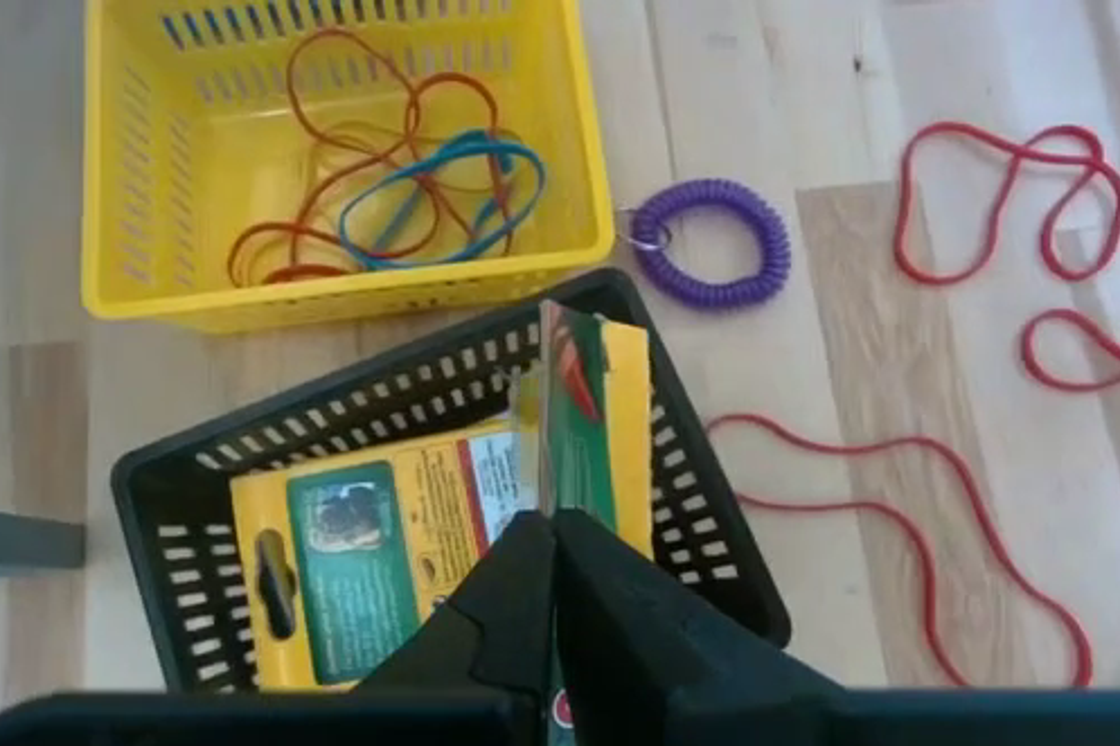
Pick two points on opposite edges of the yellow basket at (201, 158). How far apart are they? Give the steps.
Actual size ≈ 15.2 cm
Edge pixels: (86, 166), (602, 166)
Size in pixels = 602 - 86 = 516 px
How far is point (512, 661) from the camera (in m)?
0.062
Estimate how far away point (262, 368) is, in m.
0.260
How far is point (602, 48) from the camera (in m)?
0.284
